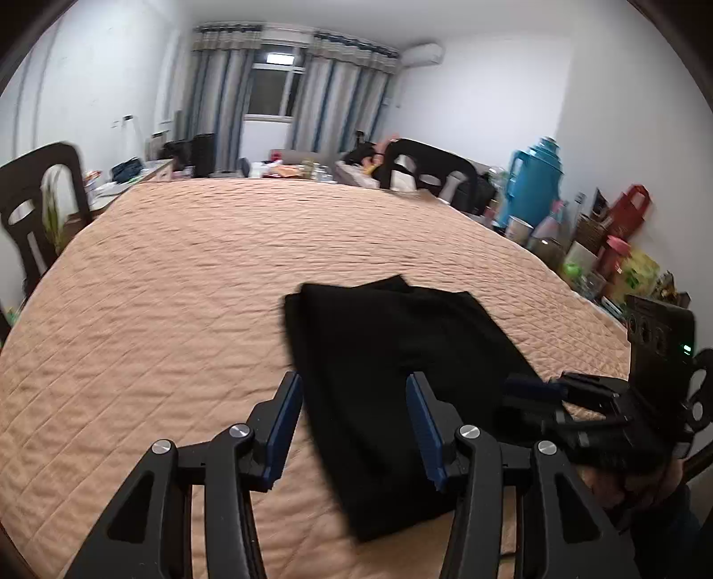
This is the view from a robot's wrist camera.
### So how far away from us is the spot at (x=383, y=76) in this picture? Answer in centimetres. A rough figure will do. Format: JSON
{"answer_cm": 329}

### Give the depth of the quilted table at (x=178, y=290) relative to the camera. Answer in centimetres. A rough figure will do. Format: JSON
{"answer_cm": 24}

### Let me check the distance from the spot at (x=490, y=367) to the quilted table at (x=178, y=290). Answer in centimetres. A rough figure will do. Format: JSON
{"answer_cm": 30}

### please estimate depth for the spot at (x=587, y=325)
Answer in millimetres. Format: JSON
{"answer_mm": 382}

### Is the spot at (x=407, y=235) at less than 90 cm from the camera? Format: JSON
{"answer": true}

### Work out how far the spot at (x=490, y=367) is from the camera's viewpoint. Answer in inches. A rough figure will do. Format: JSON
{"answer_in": 8}

